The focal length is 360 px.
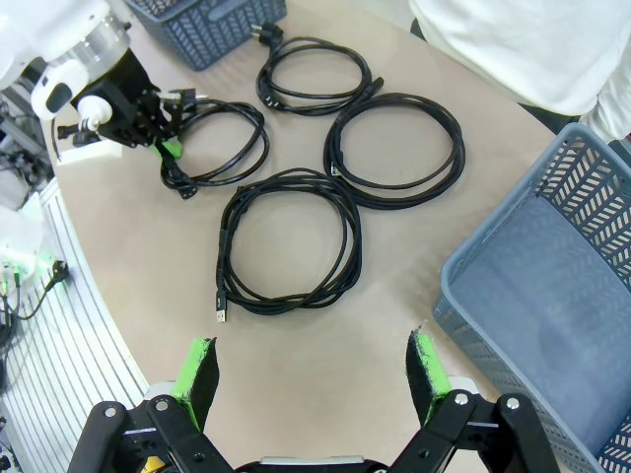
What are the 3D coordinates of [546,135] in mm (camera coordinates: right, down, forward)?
(308, -143, 388)

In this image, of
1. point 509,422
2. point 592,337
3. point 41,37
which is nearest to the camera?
point 509,422

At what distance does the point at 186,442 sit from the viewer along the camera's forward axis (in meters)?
0.074

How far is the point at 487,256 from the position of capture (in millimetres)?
354

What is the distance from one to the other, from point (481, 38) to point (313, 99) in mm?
252

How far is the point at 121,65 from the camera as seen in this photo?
0.303m

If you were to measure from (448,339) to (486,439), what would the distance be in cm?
27.0

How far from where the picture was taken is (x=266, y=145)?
439 mm

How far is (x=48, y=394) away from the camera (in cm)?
54.1

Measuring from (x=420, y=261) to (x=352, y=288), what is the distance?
78 millimetres

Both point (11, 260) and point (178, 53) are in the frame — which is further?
point (11, 260)

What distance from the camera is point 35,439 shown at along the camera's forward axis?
0.508 m

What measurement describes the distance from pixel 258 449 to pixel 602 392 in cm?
38.9

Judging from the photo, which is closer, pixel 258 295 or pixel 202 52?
pixel 258 295

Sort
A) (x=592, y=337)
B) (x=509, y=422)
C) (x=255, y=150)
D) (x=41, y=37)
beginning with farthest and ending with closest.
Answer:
(x=255, y=150) > (x=592, y=337) > (x=41, y=37) > (x=509, y=422)

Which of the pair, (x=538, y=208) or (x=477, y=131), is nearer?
(x=538, y=208)

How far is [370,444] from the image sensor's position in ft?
1.035

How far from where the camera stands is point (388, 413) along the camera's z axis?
323mm

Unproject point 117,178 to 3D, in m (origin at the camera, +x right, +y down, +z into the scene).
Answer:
(-0.302, -0.099, 0.482)

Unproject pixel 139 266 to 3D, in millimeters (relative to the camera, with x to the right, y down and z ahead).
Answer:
(-229, 30, 425)

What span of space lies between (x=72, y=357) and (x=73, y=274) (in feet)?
0.569

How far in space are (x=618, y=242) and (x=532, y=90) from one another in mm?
233

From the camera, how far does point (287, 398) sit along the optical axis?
345 millimetres
